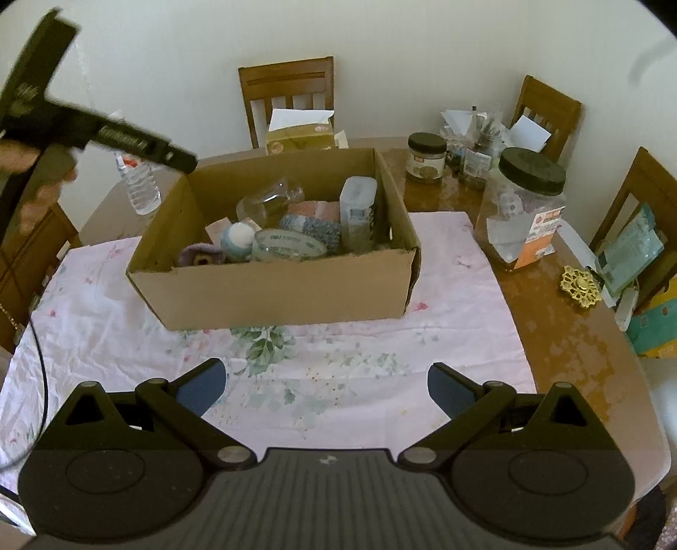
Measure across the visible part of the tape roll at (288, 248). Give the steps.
Physical span ≈ 8.2 cm
Opposite edges: (251, 245), (324, 245)
Apparent span = 324 - 251 = 73 px
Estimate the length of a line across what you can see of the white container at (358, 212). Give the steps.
Physical span ≈ 4.0 cm
Opposite edges: (340, 212), (372, 215)
Apparent span = √((372 - 340)² + (215 - 212)²) = 32 px
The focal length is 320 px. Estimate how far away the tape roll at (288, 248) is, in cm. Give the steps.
Depth = focal length × physical span / apparent span = 320 × 8.2 / 73 = 35.9 cm
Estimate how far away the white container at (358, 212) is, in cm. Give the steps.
Depth = focal length × physical span / apparent span = 320 × 4.0 / 32 = 40.0 cm
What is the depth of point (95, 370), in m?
0.32
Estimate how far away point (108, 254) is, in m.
0.46
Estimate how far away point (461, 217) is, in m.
0.46
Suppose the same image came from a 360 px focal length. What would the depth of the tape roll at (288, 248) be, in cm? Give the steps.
Depth = focal length × physical span / apparent span = 360 × 8.2 / 73 = 40.4 cm
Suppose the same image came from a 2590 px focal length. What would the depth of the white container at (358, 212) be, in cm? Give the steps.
Depth = focal length × physical span / apparent span = 2590 × 4.0 / 32 = 323.8 cm
